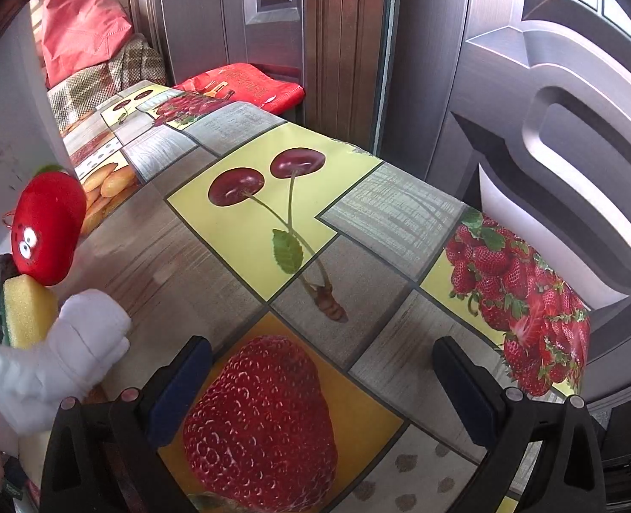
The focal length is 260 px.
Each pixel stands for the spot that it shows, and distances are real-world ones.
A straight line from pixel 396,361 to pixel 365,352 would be 1.4 cm long.
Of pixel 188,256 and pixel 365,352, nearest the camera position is pixel 365,352.
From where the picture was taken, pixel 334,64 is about 26.3 cm away.
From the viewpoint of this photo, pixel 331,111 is 32.2 cm away.
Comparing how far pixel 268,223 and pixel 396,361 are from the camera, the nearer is pixel 396,361.
